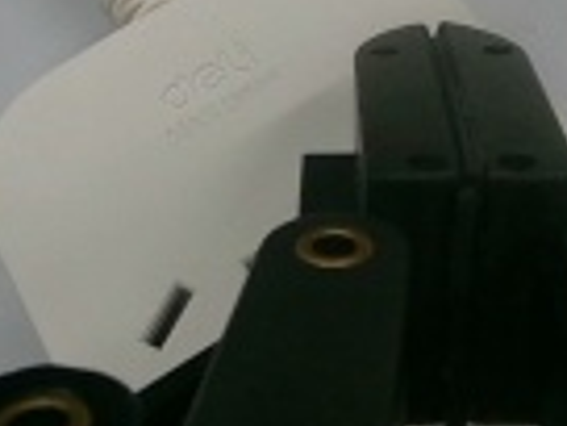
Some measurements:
1. Pick the nearer of the surface at (97, 139) and the surface at (506, 98).
A. the surface at (506, 98)
B. the surface at (97, 139)
A
2. depth of the surface at (277, 6)
A. 6.0 cm
B. 54.2 cm
C. 26.0 cm
D. 12.5 cm
D
3. Let me know whether the strip at (177, 135) is farther from the camera than 20 cm.
A. No
B. Yes
A
